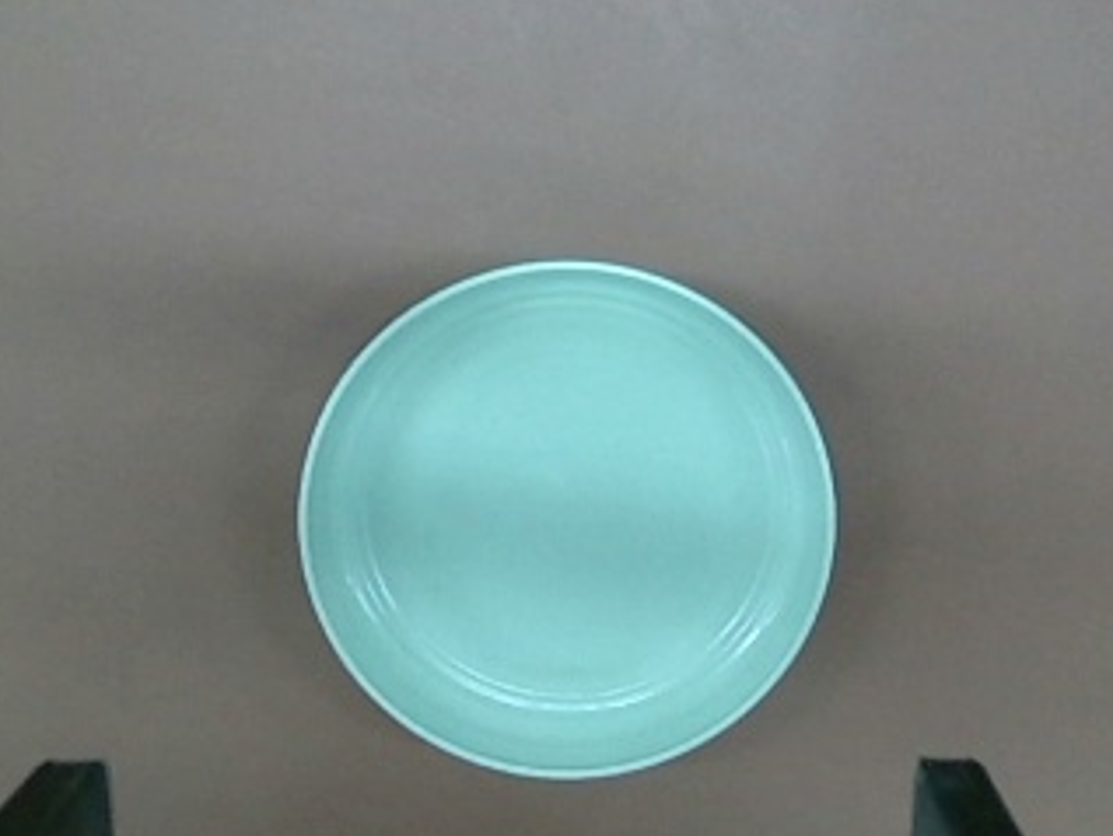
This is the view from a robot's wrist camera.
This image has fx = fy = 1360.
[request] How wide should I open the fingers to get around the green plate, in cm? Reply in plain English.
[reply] 19.7 cm wide.
